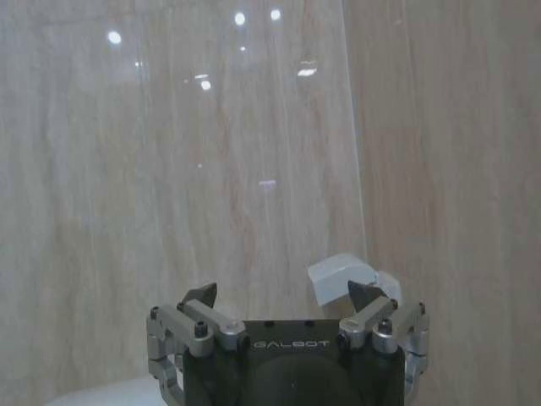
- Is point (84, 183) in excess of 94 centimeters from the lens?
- No
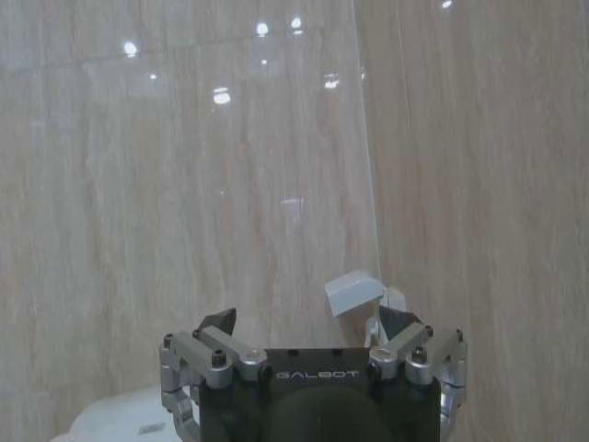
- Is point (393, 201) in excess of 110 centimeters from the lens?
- No
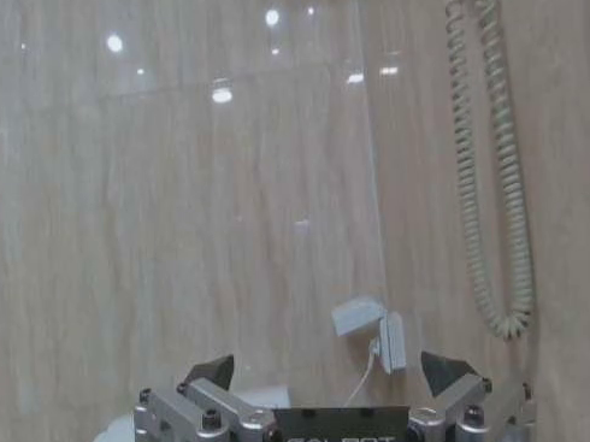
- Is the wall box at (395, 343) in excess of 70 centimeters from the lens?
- Yes
